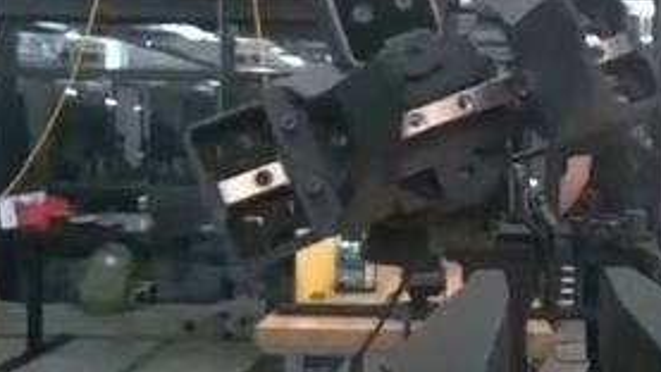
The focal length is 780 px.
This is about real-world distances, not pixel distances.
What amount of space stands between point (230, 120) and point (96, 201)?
474.7 centimetres

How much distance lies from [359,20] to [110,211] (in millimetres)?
4651

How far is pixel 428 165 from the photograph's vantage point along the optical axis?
29.8cm

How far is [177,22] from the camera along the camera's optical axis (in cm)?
519.5

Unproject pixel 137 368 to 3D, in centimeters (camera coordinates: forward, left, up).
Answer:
(456.3, 102.3, -99.8)

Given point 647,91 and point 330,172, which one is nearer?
point 330,172

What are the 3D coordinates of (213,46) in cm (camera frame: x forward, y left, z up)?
(517.0, 71.7, 89.8)

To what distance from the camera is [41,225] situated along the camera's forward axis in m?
4.591

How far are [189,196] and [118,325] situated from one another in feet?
3.622

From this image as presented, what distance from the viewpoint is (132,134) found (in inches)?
206.25

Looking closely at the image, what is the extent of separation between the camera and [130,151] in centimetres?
523.9

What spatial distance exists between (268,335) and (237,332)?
9.992 feet

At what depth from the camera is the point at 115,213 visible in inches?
187.08

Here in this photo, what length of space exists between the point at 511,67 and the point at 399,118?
65 millimetres

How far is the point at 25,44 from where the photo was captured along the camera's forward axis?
17.441 ft

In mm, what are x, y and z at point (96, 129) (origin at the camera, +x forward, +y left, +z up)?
(5265, 1434, 361)

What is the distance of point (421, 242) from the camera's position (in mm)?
398

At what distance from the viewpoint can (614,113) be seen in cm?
28.1

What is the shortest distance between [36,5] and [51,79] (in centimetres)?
47.8
